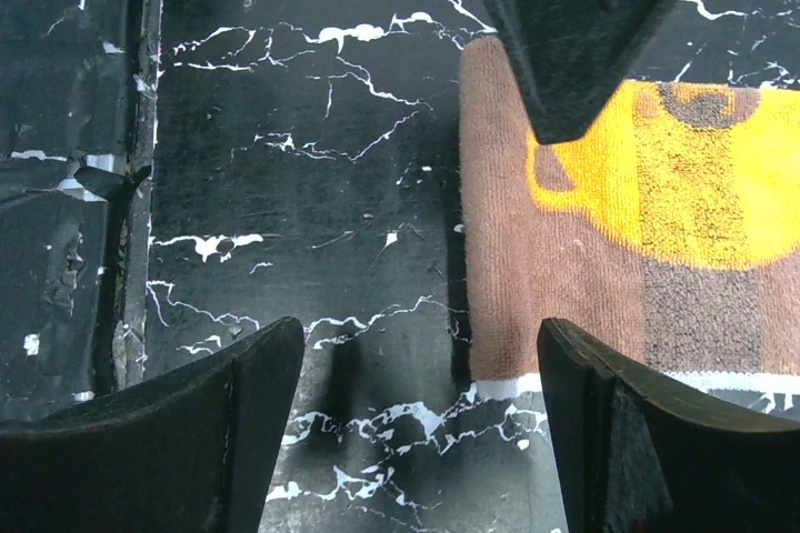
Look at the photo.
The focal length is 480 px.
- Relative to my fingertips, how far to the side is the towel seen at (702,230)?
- right: 11.4 cm
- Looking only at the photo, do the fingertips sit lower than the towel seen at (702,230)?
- yes
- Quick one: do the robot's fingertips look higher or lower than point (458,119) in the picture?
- lower
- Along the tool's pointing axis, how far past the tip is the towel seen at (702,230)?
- 5.4 cm
